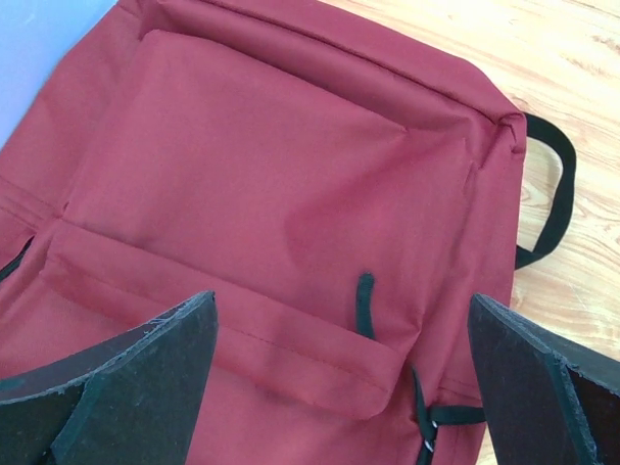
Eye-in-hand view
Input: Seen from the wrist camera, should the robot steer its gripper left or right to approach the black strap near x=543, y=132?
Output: right
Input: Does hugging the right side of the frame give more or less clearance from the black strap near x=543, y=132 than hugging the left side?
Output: less
